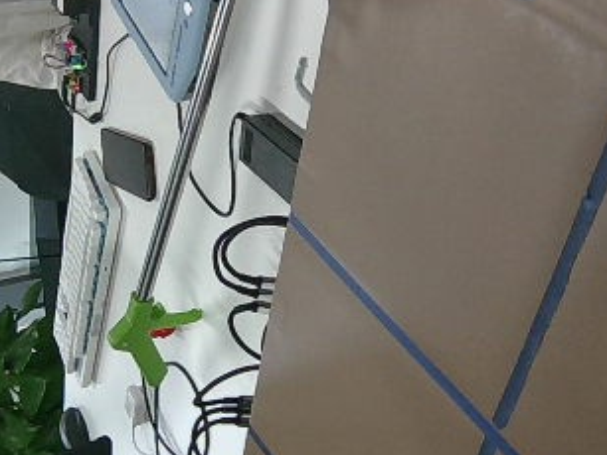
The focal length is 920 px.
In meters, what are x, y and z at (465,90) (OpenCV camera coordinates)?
(0.090, -0.077, 0.532)

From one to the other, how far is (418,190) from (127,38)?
655mm

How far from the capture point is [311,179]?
2.243 ft

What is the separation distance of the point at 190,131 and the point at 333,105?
0.262 m

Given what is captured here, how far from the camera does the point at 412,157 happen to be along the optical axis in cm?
58.2

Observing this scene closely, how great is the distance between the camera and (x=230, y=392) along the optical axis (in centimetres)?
100.7

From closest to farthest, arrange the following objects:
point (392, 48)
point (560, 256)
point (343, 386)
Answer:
point (560, 256) → point (392, 48) → point (343, 386)

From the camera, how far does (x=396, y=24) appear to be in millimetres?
569

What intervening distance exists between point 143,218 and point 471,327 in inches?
27.46

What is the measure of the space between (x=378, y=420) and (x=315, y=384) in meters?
0.079

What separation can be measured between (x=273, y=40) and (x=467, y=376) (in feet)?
1.246

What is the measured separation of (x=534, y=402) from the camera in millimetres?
534

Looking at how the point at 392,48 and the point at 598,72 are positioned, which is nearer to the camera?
the point at 598,72

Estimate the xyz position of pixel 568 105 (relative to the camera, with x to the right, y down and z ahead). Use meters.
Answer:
(0.130, -0.060, 0.475)

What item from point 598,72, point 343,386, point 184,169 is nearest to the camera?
point 598,72

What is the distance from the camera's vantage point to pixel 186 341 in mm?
1131

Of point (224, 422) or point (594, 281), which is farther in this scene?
point (224, 422)

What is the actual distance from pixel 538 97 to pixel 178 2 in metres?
0.510

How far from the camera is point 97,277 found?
4.374ft

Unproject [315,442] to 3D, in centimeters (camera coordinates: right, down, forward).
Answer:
(0.9, 17.5, 75.6)

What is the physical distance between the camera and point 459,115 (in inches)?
21.23

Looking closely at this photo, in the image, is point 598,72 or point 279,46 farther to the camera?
point 279,46

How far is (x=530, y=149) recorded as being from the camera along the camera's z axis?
50.0 centimetres
